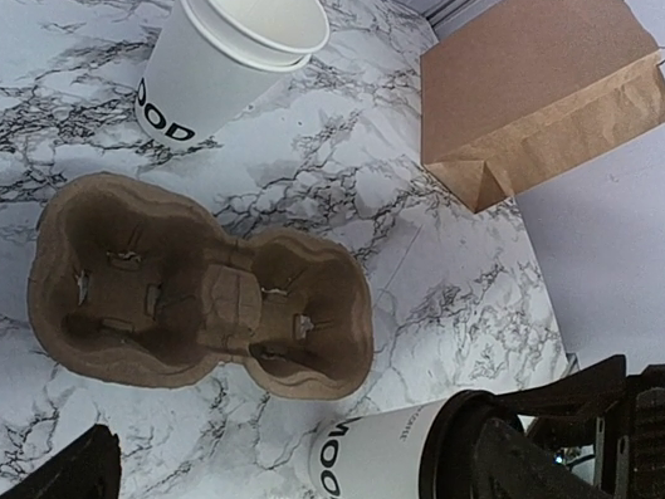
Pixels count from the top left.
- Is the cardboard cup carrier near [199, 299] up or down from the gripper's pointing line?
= down
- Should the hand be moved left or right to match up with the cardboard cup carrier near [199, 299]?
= left
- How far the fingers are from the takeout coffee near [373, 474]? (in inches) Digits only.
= 5.8
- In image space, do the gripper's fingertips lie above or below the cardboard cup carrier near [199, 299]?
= below
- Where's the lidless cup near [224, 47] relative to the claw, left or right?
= left
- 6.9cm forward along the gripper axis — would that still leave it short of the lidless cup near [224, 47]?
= yep
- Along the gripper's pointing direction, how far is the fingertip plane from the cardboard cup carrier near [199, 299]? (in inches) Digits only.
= 4.7
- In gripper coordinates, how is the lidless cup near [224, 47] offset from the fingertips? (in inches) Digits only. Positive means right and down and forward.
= [-1.4, -3.5, 6.0]
